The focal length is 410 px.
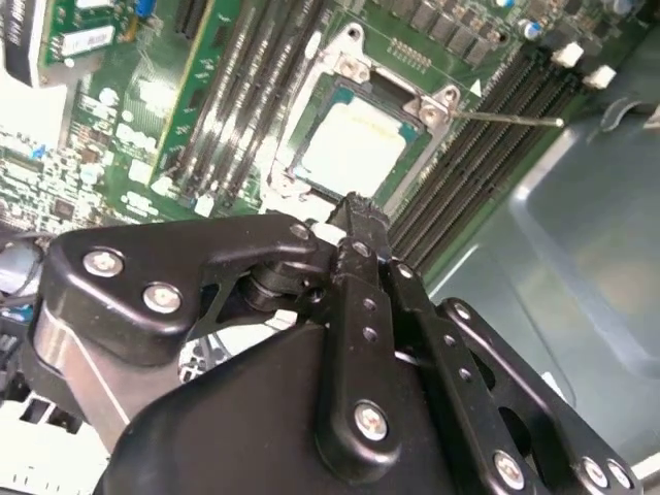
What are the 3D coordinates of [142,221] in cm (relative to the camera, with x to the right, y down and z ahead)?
(-11.0, -1.5, 24.3)

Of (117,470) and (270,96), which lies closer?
(117,470)

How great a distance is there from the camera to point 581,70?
18.2 cm

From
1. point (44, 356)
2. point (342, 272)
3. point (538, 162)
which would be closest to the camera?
point (44, 356)

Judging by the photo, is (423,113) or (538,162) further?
(538,162)

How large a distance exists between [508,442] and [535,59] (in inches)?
7.18

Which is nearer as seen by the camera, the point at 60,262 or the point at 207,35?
the point at 60,262

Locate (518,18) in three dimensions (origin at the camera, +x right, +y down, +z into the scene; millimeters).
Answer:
(86, -103, 183)

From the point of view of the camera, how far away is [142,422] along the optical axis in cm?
5.4

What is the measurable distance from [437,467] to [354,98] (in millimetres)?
168

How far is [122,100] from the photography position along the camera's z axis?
20.3cm

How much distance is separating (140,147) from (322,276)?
0.157 meters

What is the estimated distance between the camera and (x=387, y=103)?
7.90 inches

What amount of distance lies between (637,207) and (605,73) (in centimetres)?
6.4

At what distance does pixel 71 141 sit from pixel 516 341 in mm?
245

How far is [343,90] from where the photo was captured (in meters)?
0.196

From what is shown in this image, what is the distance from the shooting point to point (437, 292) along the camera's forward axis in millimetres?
260

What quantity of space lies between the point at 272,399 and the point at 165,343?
0.020 meters

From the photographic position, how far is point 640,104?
177 mm

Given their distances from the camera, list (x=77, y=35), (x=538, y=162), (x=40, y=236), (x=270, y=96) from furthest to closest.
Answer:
1. (x=40, y=236)
2. (x=538, y=162)
3. (x=270, y=96)
4. (x=77, y=35)

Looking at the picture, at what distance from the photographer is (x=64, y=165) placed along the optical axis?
0.222 m

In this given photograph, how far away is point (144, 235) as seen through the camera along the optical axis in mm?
81

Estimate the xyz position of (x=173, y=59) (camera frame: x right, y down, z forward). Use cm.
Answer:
(-7.3, -8.9, 19.3)
